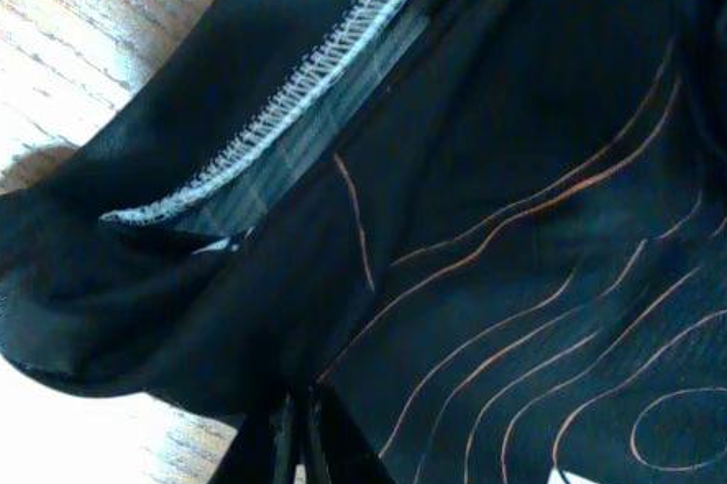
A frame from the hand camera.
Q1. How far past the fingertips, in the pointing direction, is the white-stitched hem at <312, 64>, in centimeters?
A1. roughly 1.3 centimeters

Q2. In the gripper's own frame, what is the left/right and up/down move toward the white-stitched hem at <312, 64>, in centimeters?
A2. right: 0.3 centimeters, up: 5.8 centimeters

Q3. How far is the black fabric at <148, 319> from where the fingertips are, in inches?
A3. roughly 1.2 inches

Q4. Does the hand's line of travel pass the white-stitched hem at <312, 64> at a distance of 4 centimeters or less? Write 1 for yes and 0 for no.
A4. 0

